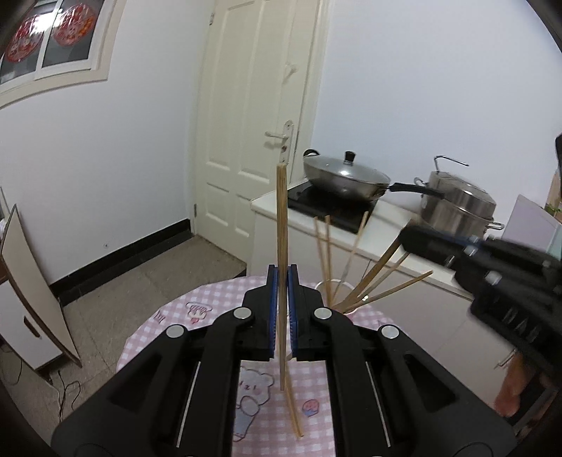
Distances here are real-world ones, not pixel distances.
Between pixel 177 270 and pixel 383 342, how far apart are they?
156.3 cm

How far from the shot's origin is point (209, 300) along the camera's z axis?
40.6 centimetres

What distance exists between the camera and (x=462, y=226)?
1.576 feet

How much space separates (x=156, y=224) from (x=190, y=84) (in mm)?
1109

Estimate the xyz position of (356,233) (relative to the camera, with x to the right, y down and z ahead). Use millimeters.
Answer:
(215, 49, 607)

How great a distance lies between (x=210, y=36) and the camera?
1.080 meters

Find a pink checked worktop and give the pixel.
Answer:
(175, 320)

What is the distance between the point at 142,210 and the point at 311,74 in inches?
56.10

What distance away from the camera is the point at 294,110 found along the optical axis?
3.302ft

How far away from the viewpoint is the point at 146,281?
1.206 meters

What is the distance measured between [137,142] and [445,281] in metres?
1.702

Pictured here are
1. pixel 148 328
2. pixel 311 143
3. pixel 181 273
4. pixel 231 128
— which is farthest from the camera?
pixel 181 273

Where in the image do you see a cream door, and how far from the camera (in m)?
[253,140], 1.205 m

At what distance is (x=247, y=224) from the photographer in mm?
1447

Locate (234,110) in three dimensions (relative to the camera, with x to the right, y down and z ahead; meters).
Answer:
(-0.297, -0.653, 1.203)

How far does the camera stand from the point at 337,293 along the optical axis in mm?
357

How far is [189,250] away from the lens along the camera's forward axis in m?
1.596

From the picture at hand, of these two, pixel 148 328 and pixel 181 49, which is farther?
pixel 181 49

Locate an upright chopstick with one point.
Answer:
[282,246]

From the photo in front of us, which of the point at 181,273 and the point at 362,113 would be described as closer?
the point at 362,113
